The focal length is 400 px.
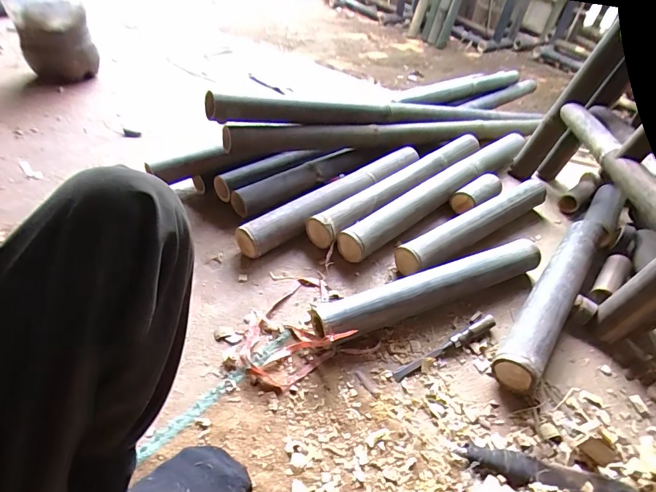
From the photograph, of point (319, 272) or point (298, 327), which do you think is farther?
point (319, 272)

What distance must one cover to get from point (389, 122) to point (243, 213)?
50.7 centimetres

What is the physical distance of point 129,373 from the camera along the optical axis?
0.355 metres

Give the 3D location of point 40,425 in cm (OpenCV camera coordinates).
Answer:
(-25.5, 16.0, 35.1)

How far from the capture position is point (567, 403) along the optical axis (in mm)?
675

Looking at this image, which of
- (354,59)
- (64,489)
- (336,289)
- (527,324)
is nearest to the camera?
(64,489)

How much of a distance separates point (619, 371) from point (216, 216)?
894 mm

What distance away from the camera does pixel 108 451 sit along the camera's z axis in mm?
381

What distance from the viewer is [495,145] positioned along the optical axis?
121.7cm

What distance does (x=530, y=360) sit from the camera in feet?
2.160

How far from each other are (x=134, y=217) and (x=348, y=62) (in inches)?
93.42

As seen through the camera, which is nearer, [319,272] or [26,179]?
[319,272]

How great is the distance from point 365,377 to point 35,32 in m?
1.401

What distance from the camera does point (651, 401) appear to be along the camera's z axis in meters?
0.693

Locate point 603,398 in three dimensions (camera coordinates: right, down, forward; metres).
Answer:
(0.484, 0.268, 0.694)

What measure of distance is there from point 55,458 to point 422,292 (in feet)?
1.951

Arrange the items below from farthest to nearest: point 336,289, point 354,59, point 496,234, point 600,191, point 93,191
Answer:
point 354,59
point 600,191
point 496,234
point 336,289
point 93,191

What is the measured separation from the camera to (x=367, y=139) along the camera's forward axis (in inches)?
43.63

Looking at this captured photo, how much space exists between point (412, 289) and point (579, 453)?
0.360 m

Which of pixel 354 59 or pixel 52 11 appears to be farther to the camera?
pixel 354 59

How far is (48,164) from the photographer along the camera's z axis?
3.458 ft

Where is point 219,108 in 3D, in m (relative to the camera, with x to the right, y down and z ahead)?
(-0.240, -0.304, 0.874)

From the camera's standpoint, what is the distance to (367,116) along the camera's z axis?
1.088 metres
